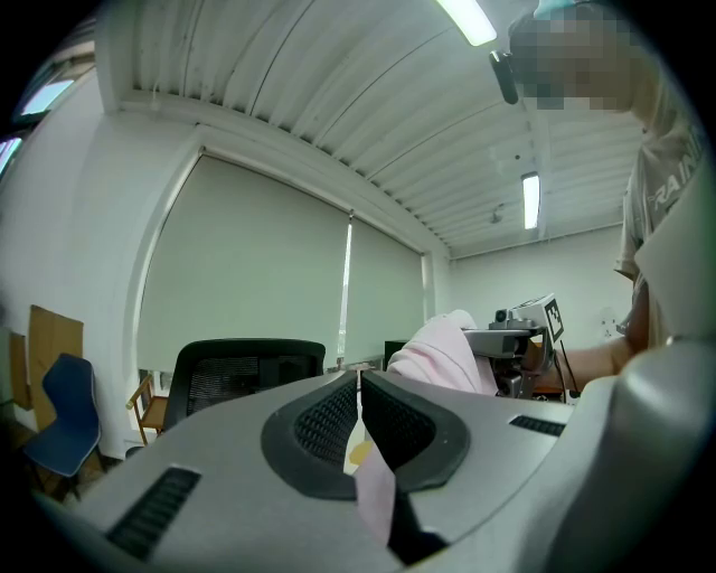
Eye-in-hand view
depth reading for the spot at (x=388, y=269):
2.38 meters.
distance camera to the spot at (x=282, y=171):
1.39 meters.
the spot at (x=473, y=218) depth value:
2.37 meters.
the spot at (x=374, y=318) depth value:
2.08 meters.
the spot at (x=435, y=311) depth:
2.82 meters.
the spot at (x=435, y=311) ↔ the spot at (x=388, y=269) distance:
1.24 meters.
the spot at (x=246, y=323) depth value:
1.19 meters.
